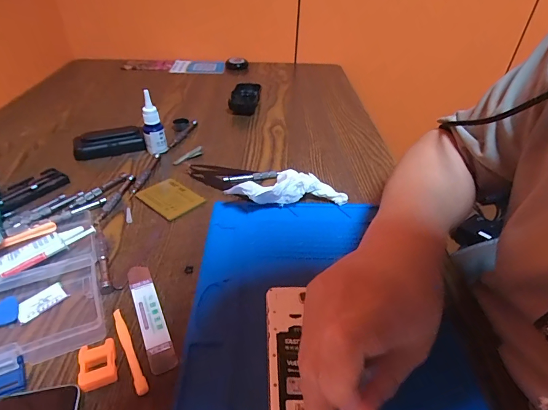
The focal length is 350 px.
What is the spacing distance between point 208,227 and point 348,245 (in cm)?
16.2

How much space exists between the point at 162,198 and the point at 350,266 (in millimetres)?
295

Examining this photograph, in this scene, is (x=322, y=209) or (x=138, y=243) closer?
(x=138, y=243)

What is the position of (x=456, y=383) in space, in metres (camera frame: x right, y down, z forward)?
(0.142, 0.139, 0.273)

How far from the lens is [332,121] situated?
0.644 m

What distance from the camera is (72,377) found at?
26.6 cm

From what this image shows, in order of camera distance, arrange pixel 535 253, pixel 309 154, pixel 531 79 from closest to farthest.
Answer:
pixel 535 253 < pixel 531 79 < pixel 309 154

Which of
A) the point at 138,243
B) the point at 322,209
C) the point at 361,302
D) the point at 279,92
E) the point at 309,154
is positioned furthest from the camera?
the point at 279,92

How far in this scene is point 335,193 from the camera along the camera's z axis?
443 millimetres

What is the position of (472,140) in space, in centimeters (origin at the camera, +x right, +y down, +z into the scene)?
(19.8, -6.4, 34.9)

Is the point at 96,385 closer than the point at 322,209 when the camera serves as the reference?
Yes

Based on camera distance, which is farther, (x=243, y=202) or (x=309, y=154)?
(x=309, y=154)

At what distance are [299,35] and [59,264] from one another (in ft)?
2.498

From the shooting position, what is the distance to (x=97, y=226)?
403 mm

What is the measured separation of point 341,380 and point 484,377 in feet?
0.606

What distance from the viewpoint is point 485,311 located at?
32.0 centimetres

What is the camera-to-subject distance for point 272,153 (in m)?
0.551

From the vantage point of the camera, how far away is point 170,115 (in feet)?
2.128

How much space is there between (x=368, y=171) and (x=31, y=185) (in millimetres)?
459

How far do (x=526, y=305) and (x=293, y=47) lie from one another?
787mm

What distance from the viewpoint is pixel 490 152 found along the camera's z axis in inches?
13.29

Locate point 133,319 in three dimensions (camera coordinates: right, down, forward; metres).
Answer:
(-0.126, 0.102, 0.313)

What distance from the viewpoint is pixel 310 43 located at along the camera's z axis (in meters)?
0.910
